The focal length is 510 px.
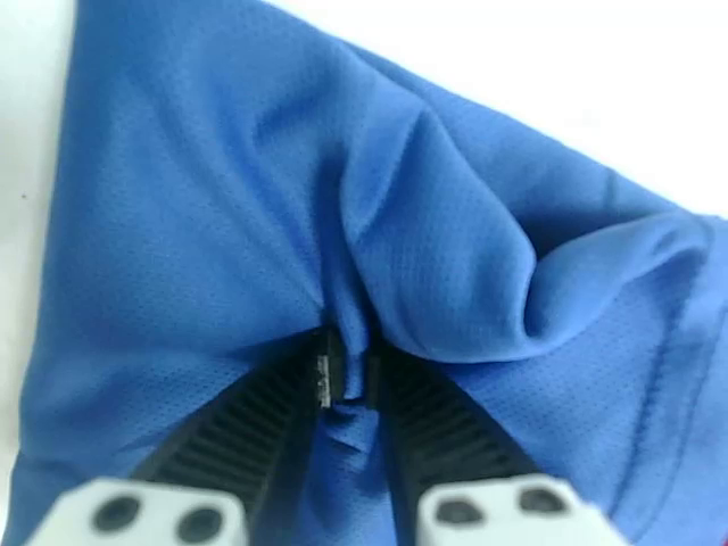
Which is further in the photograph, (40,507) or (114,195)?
(40,507)

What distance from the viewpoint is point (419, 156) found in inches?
3.93

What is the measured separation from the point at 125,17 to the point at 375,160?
0.164 ft

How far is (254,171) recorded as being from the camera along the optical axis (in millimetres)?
103

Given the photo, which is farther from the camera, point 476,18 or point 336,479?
point 336,479

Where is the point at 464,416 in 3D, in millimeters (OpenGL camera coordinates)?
(17, -27, -98)

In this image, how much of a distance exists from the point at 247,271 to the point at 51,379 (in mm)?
52

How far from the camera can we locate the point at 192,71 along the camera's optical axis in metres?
0.094

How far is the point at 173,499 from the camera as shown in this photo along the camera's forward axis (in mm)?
74

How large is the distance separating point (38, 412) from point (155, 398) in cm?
2.8

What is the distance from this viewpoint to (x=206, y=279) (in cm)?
11.0

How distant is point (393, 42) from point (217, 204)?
0.047m

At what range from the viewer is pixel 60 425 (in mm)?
121

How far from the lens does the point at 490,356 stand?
0.112 metres

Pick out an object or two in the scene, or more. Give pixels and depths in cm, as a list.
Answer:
- blue shirt [229, 205]: 10.5 cm

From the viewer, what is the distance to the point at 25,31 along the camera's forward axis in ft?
0.299

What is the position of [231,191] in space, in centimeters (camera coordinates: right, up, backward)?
(-2.9, 1.7, -10.4)
